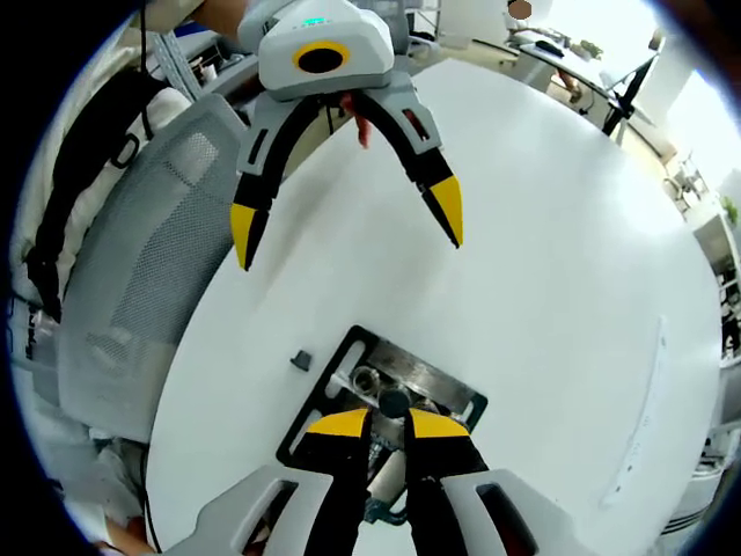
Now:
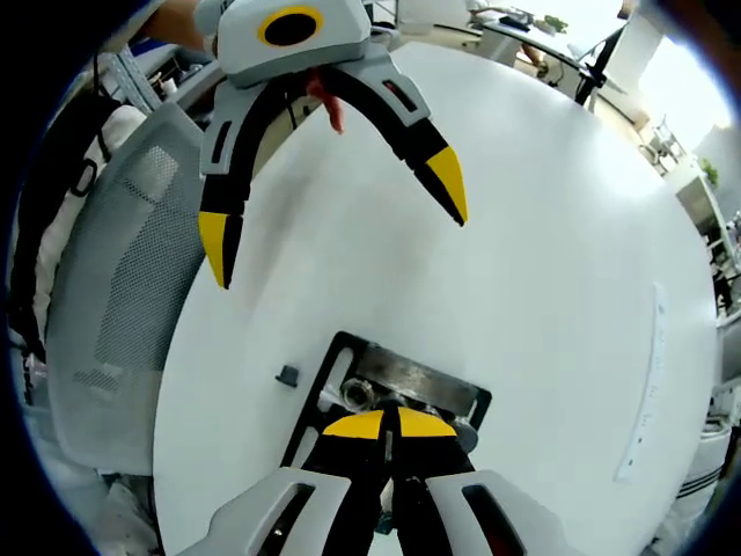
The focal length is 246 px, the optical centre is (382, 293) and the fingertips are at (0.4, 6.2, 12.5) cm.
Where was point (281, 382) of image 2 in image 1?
[294, 364]
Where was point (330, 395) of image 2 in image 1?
[340, 379]
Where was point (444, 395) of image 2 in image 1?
[443, 393]
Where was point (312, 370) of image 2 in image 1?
[324, 357]
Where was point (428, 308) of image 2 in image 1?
[437, 314]
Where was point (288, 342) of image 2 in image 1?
[305, 329]
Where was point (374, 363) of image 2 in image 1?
[384, 355]
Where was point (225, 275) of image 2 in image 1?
[246, 260]
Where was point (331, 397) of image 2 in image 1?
[341, 381]
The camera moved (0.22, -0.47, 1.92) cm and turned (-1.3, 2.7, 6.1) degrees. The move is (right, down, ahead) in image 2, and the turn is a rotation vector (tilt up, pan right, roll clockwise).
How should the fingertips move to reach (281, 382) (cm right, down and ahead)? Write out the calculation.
Match in image 1: (294, 364)
Lens distortion: too large to triangulate
Depth ~ 17.9 cm
Right of the camera ~ -8.2 cm
Down from the camera ~ 7.2 cm
From the fingertips = (right, down, depth) - fingertips = (-8.2, 7.2, 17.9) - (0.4, 6.2, 12.5) = (-8.6, 1.0, 5.4) cm
Would closing now pinch that exact spot? no
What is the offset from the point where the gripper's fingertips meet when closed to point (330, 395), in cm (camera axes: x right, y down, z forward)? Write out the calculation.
Match in image 1: (340, 379)
Lens distortion: too large to triangulate
Depth ~ 14.4 cm
Right of the camera ~ -3.3 cm
Down from the camera ~ 6.5 cm
From the fingertips = (right, down, depth) - fingertips = (-3.3, 6.5, 14.4) - (0.4, 6.2, 12.5) = (-3.7, 0.3, 1.9) cm
Would closing now pinch that exact spot? no
